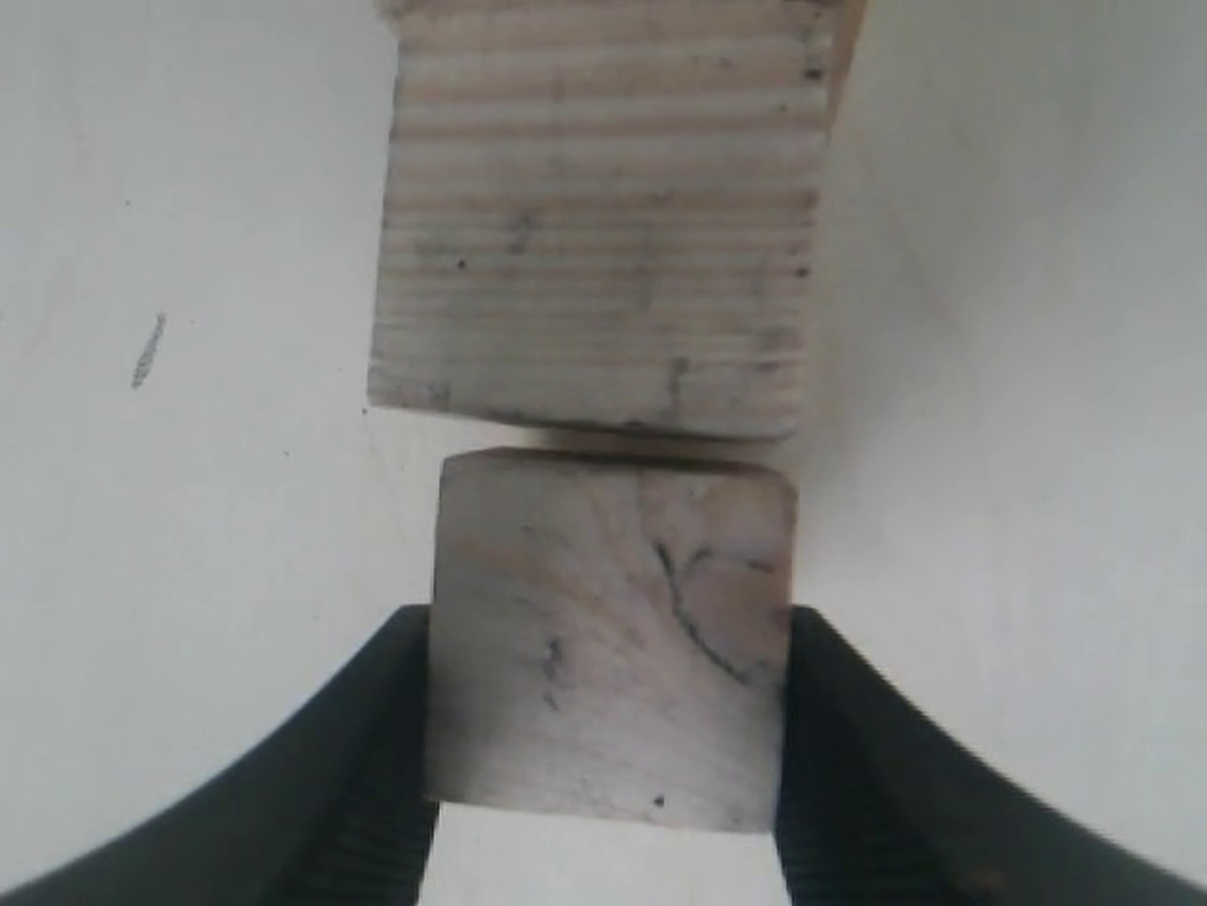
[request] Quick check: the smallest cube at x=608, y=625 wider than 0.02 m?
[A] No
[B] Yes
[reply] B
